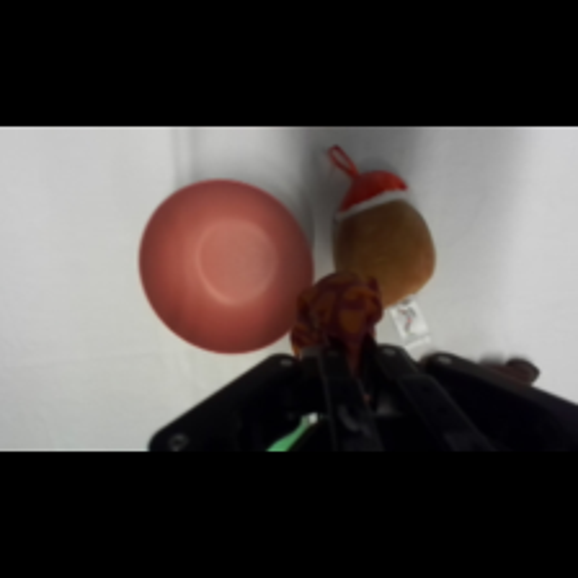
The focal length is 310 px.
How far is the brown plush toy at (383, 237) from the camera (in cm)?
29.9
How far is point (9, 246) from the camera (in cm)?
38.2
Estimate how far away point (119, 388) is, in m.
0.425
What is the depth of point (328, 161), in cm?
32.9
